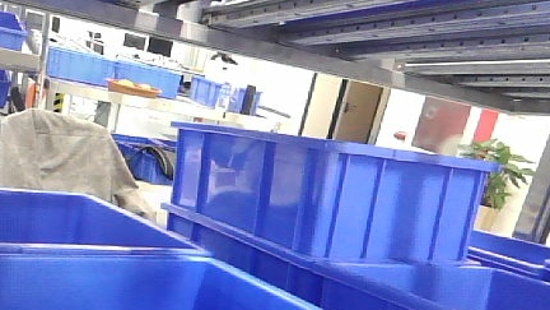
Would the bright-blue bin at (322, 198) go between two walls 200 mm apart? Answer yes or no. Yes
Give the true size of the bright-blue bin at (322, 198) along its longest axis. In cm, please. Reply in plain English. The length of the bright-blue bin at (322, 198) is about 49.8 cm.
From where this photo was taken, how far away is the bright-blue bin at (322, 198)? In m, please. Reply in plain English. Along the camera's viewing axis, the bright-blue bin at (322, 198) is 0.834 m out.
